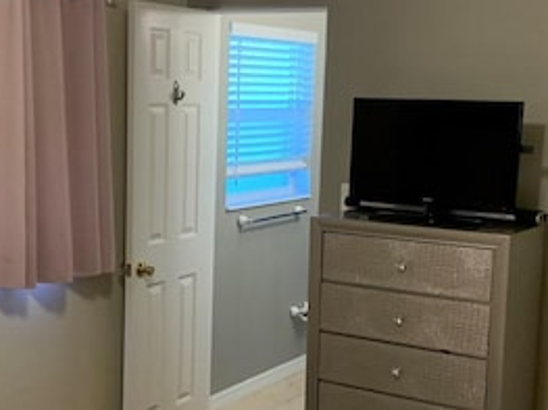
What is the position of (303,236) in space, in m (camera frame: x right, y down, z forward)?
(0.17, 0.19, 5.68)

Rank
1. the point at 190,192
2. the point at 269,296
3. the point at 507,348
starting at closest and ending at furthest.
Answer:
the point at 507,348
the point at 190,192
the point at 269,296

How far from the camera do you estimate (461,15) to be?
390 centimetres

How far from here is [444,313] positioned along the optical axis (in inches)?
138

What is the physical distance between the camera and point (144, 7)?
13.1ft

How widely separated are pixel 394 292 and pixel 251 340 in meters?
1.85

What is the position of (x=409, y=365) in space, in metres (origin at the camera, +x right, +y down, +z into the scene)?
(0.50, 0.60, 3.58)

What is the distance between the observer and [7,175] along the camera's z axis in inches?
135

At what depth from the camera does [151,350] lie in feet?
13.9

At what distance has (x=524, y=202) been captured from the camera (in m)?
3.80

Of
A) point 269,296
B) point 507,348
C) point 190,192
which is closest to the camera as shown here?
point 507,348

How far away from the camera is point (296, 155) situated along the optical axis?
5637 mm

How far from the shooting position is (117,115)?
405 cm

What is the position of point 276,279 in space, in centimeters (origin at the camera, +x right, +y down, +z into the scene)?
(1, 43, 545)

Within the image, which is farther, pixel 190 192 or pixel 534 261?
pixel 190 192

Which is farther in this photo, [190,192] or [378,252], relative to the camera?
[190,192]

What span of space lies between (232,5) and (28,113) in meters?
1.31

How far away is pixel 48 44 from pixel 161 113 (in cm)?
70

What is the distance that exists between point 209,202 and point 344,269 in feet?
3.44

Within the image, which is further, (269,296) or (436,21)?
(269,296)

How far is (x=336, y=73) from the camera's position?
4.20m

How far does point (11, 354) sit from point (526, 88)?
226cm

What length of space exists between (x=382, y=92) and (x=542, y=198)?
2.65 ft
